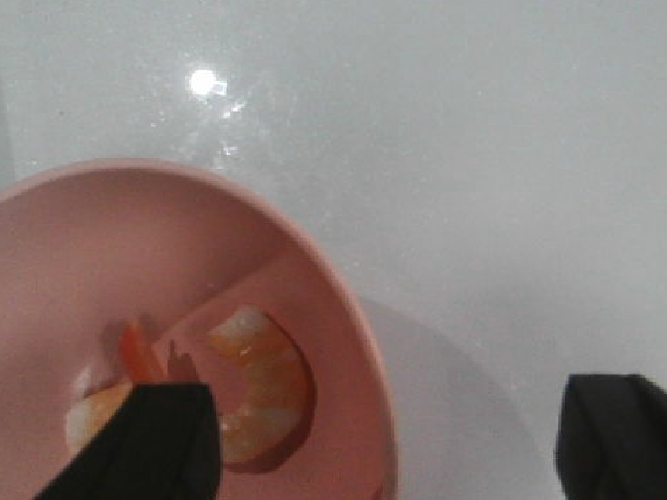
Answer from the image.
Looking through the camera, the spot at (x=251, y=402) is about 199 mm away.
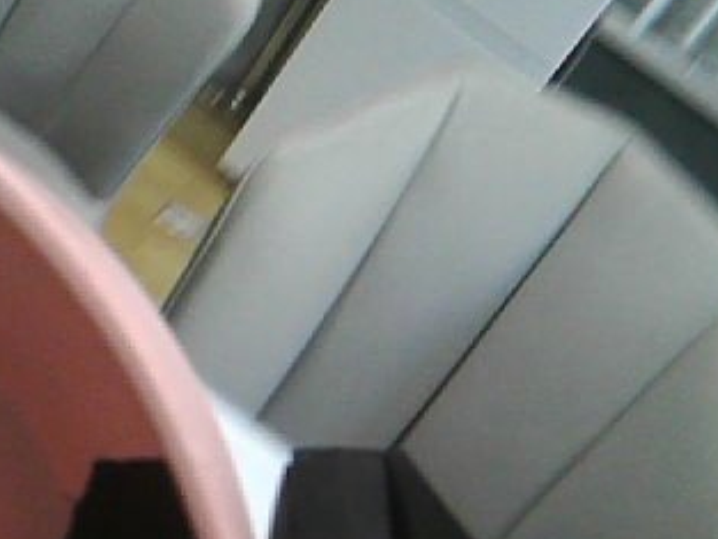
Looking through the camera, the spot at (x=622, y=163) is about 1011 mm away.
